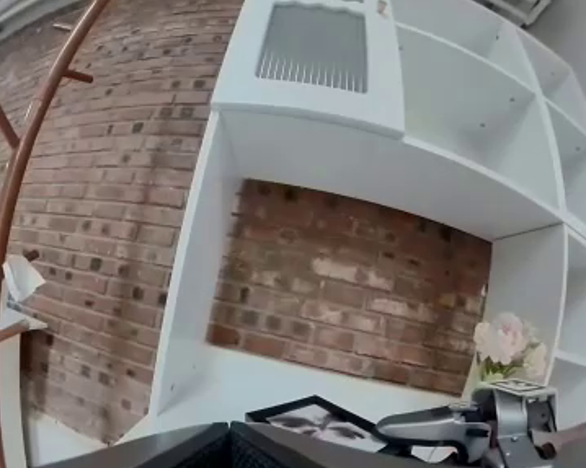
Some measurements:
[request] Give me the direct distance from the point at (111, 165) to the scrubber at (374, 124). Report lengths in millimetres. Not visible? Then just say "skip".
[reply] skip
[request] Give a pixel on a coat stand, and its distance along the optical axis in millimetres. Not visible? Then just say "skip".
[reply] (7, 214), 234 millimetres
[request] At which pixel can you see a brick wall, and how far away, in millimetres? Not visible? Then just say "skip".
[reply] (351, 279), 661 millimetres
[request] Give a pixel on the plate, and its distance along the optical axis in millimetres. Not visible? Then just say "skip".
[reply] skip
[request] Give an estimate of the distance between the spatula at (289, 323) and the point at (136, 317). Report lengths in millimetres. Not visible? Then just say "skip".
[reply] skip
